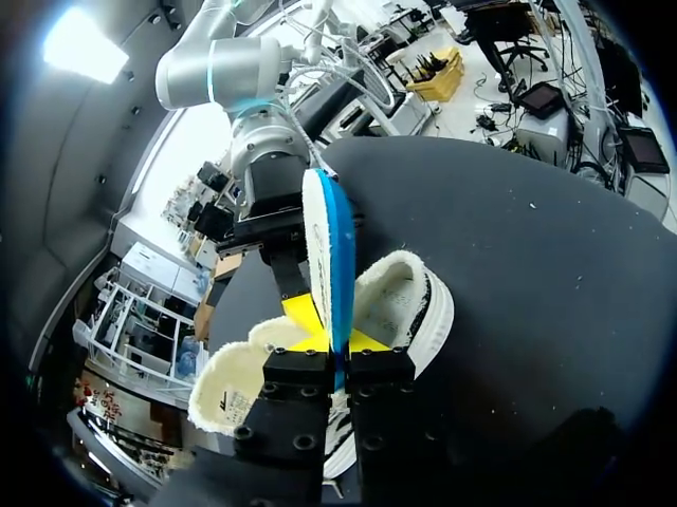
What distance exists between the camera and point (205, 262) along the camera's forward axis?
3.385 metres

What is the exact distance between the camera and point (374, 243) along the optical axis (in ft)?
0.832

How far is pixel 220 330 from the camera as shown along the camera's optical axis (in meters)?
0.501

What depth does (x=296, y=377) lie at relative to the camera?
2.84 inches

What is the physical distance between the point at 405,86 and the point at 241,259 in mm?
2190

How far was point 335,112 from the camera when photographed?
1067 mm

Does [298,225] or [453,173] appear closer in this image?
[298,225]

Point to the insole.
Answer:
(332, 243)

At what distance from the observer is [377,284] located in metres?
0.156

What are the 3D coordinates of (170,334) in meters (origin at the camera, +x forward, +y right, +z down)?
(2.431, -2.527, 1.289)

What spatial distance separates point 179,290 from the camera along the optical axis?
3054 millimetres

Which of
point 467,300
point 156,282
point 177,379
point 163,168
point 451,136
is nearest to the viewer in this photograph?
point 467,300

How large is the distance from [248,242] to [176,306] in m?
3.925

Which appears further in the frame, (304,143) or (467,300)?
(304,143)

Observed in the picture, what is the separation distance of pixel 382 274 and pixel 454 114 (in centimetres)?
187.7

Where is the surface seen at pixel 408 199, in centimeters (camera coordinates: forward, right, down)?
(24.7, 7.9, -5.7)

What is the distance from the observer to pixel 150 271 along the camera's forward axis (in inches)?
110.79

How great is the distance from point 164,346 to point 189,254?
86.88 inches
